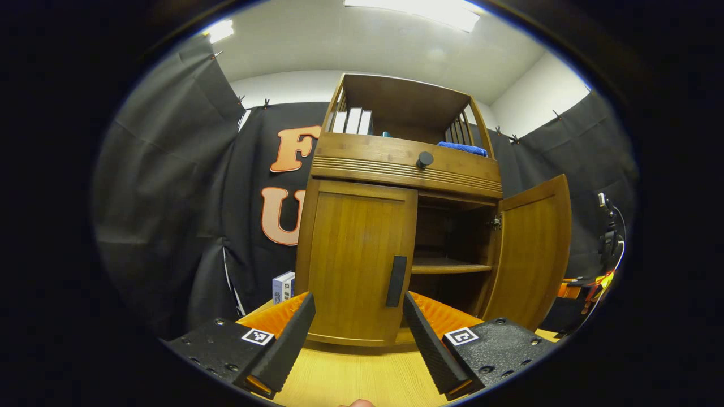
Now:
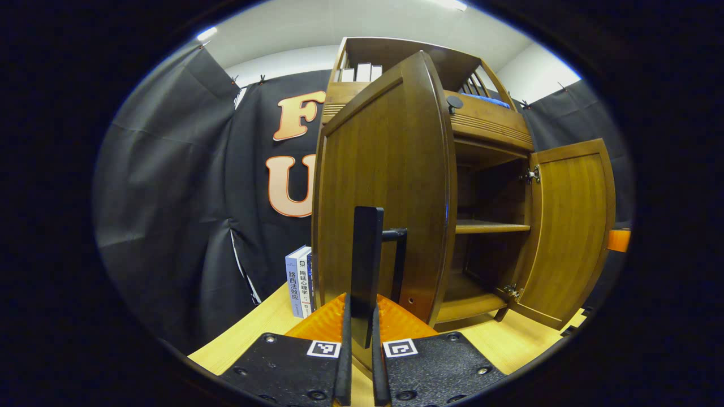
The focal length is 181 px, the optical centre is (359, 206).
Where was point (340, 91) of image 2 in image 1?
[329, 143]
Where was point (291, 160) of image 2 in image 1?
[284, 193]
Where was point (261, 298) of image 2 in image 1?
[246, 311]
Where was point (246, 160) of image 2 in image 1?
[243, 185]
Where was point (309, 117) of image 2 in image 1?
[304, 153]
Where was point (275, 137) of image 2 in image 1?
[272, 168]
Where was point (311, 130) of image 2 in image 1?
[305, 167]
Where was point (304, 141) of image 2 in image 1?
[298, 175]
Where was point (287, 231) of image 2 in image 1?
[275, 256]
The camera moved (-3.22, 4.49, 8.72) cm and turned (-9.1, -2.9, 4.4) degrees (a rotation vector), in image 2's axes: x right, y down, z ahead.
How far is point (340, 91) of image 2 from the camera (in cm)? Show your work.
Match in image 1: (329, 143)
Lens distortion: too large to triangulate
Depth by eye ≈ 33.2 cm
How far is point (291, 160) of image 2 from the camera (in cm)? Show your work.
Match in image 1: (284, 193)
Lens distortion: too large to triangulate
Depth by eye ≈ 73.0 cm
